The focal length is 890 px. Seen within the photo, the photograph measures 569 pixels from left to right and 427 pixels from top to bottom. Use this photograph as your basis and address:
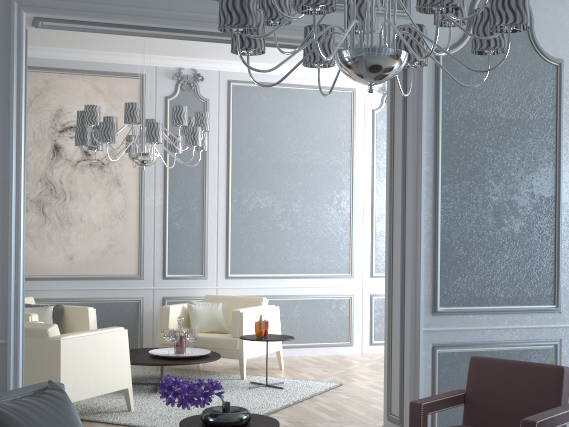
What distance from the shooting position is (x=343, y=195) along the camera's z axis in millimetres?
8588

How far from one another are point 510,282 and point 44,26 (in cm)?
284

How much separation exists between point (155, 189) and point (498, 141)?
384 centimetres

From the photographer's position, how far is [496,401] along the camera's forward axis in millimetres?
3888

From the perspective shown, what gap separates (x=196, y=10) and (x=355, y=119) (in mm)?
4401

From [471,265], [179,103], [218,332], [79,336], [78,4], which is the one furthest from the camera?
[179,103]

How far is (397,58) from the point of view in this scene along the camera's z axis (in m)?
2.76

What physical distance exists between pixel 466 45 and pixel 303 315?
4098mm

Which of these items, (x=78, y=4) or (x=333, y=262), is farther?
(x=333, y=262)

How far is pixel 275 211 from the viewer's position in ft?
27.4

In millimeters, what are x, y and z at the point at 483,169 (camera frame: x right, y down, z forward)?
(1099, -242, 4916)

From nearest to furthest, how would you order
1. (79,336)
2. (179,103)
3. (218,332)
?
(79,336) → (218,332) → (179,103)

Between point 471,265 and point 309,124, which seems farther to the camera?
point 309,124

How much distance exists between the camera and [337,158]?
28.1 ft

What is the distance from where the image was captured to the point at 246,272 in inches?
325

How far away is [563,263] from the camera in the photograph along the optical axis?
5084mm

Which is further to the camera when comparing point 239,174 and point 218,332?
point 239,174

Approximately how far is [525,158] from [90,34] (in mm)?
3757

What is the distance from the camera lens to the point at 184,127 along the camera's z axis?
685 centimetres

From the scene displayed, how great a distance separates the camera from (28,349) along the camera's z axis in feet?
17.1

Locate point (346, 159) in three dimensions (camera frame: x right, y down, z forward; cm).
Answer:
(60, -52, 861)

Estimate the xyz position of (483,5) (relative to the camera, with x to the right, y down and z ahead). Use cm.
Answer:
(56, -59, 254)

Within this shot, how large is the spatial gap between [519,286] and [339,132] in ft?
12.7
